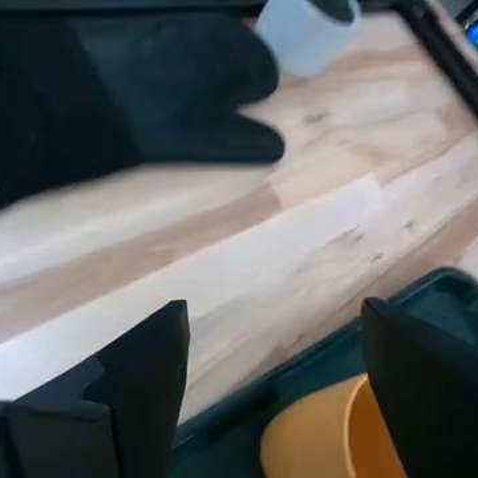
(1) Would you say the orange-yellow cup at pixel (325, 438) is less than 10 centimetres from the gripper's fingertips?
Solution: No
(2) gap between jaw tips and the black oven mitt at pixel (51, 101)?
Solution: My estimate: 26.3 centimetres.
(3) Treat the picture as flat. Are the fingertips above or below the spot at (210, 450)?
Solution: In the picture, the fingertips are above the spot at (210, 450).
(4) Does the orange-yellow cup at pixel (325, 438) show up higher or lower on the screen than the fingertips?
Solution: The orange-yellow cup at pixel (325, 438) is lower in the image.
